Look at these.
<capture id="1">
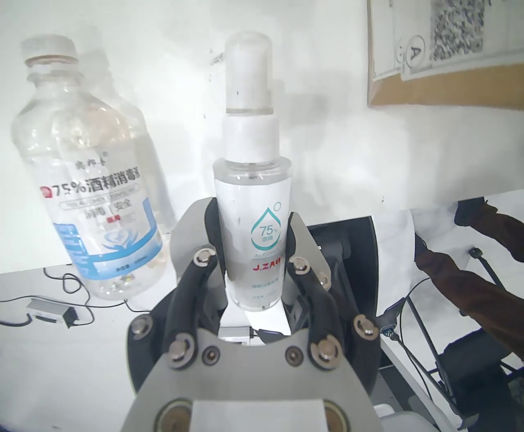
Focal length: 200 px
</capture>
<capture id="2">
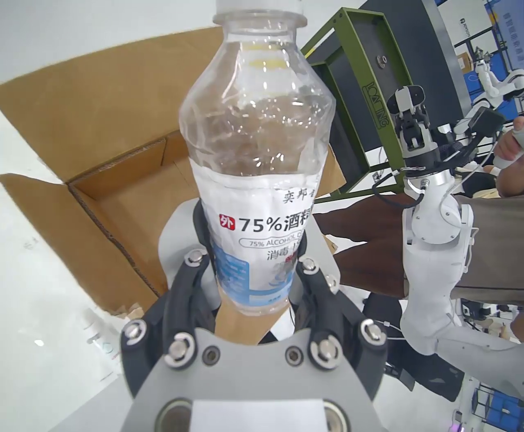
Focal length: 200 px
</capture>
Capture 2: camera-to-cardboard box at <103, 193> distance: 36.5 cm
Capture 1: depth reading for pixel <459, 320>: 127.3 cm
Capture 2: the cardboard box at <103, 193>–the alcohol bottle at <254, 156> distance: 41.8 cm
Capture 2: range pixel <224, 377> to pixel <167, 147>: 36.5 cm
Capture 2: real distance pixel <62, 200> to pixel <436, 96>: 146.4 cm
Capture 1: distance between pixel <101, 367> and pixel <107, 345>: 32.3 cm
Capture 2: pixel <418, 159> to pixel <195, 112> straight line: 41.9 cm
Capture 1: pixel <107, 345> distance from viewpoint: 127.3 cm
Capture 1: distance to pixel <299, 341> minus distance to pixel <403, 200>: -12.7 cm
